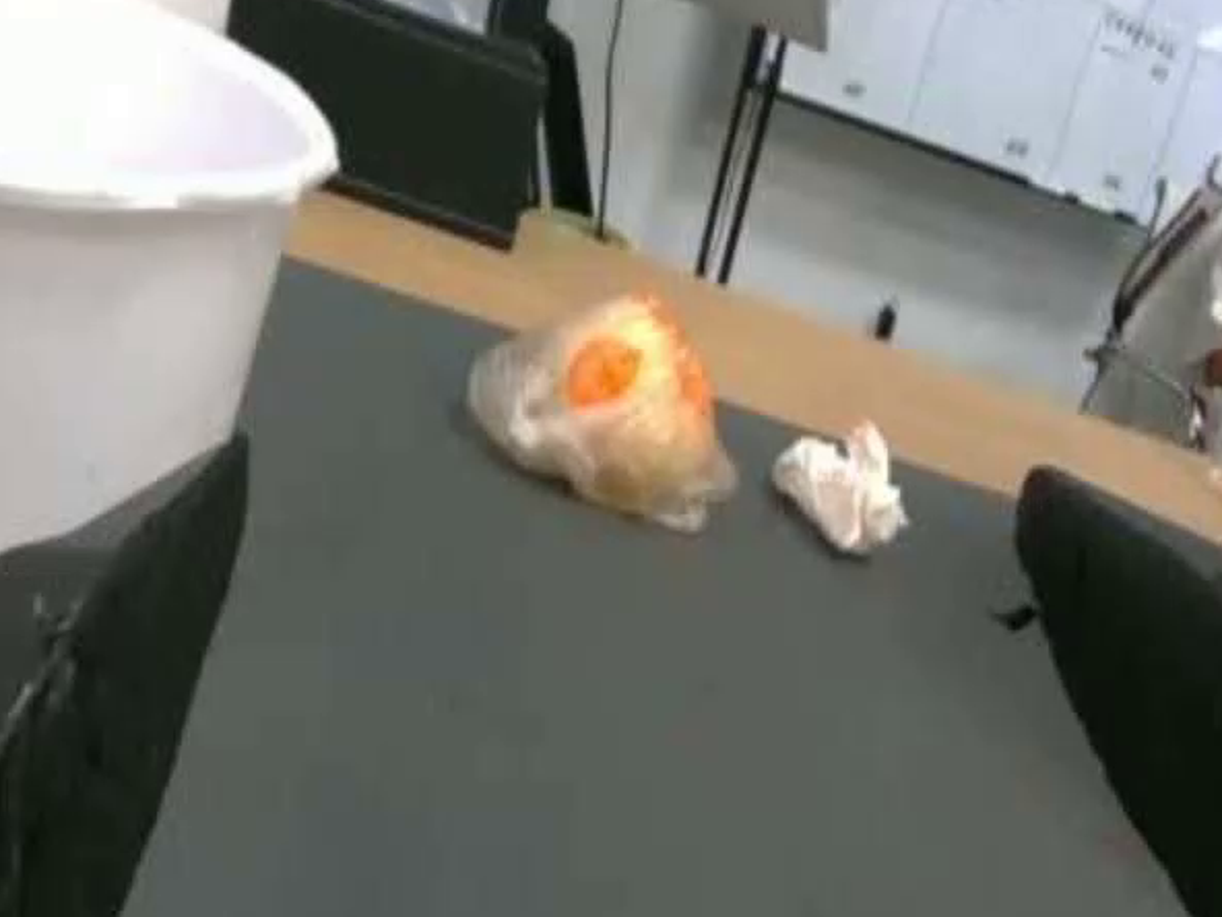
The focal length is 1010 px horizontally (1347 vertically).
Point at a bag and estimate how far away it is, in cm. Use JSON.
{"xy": [597, 401], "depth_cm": 38.8}
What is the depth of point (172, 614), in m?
0.106
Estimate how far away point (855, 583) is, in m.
0.414
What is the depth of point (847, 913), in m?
0.257
